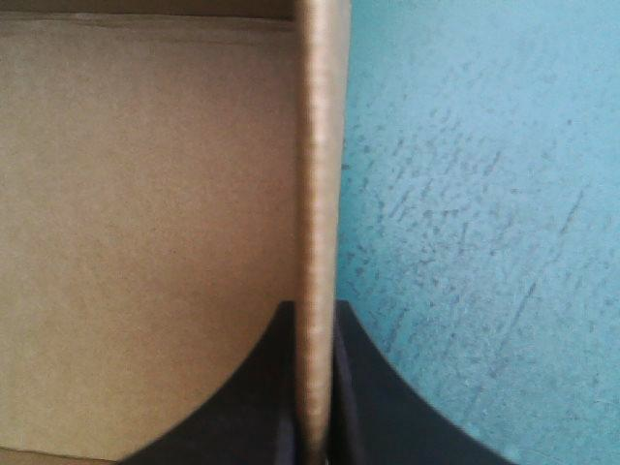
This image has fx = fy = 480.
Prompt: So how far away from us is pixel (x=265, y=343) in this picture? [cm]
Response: 9.5 cm, roughly.

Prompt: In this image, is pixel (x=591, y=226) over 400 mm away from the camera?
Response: No.

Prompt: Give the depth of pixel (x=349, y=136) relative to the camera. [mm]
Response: Roughly 268 mm.

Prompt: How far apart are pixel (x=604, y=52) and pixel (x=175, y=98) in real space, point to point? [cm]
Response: Straight line: 22.8 cm.

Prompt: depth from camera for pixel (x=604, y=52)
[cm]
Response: Roughly 25.8 cm from the viewpoint.

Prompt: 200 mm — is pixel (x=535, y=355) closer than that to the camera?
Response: No.

